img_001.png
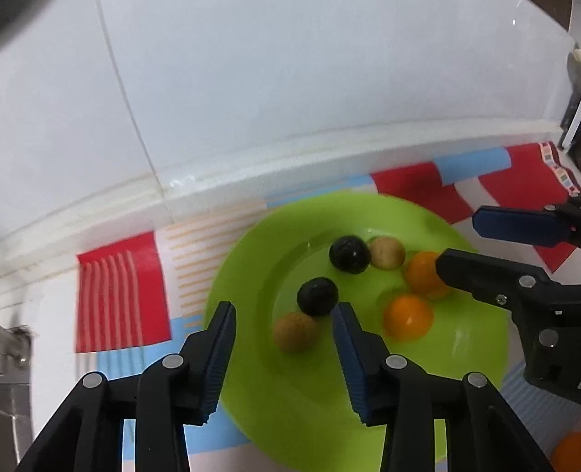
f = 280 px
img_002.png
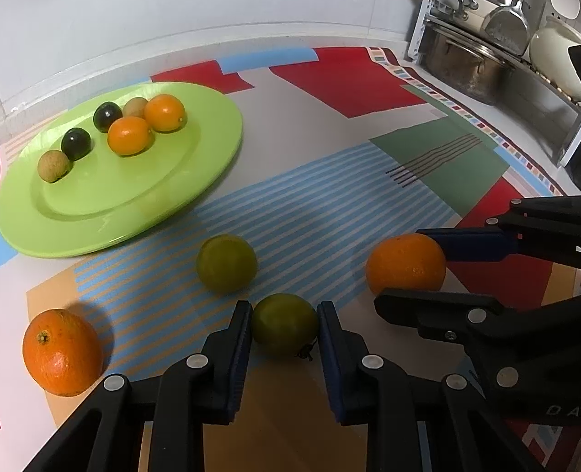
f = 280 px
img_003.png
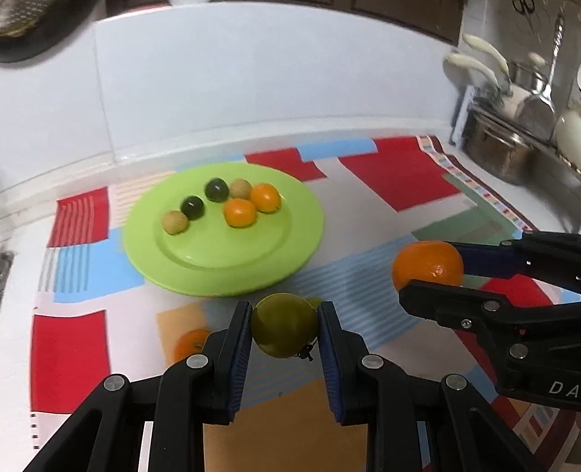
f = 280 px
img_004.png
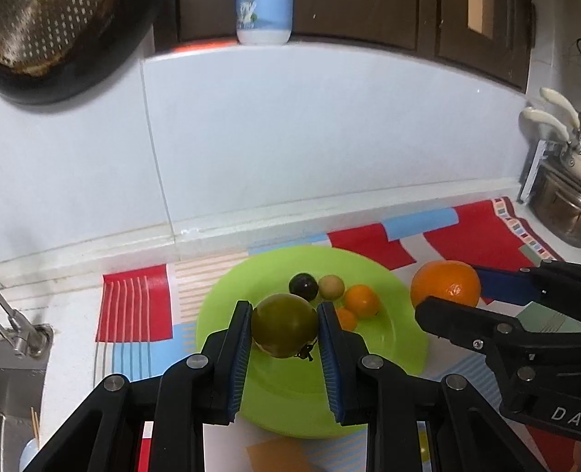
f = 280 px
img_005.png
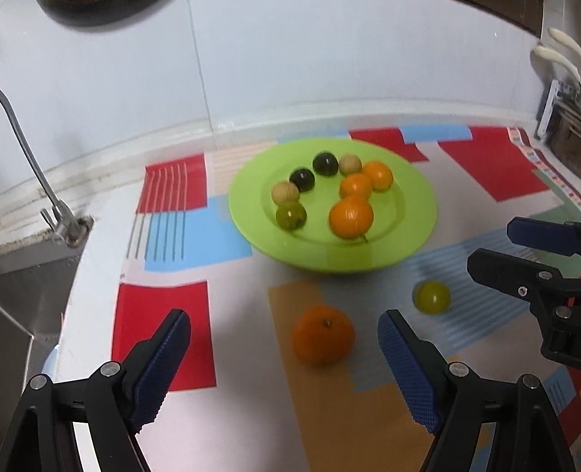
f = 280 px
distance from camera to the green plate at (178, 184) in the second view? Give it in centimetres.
16.0

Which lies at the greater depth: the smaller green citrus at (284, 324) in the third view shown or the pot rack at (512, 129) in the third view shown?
pot rack

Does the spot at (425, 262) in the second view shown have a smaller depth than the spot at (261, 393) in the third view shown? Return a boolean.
true

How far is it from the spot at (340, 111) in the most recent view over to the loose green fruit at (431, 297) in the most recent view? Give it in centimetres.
29.3

